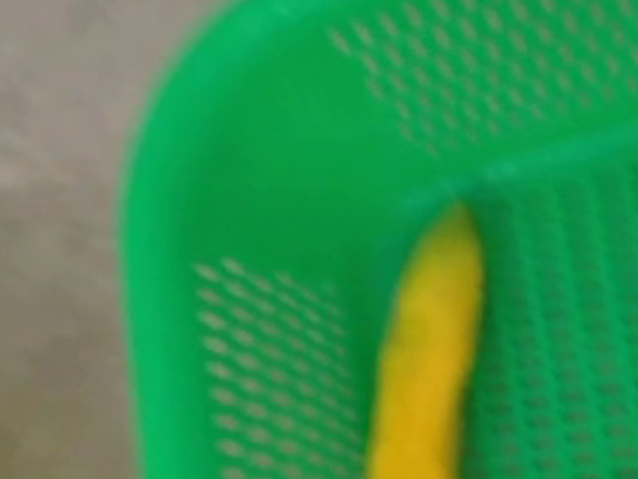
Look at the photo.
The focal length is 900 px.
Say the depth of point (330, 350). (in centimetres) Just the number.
29
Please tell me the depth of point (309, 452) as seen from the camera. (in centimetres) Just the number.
26
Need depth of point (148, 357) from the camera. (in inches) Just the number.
9
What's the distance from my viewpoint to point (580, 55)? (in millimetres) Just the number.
256
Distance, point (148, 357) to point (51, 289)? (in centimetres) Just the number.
16
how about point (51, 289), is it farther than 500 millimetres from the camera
no
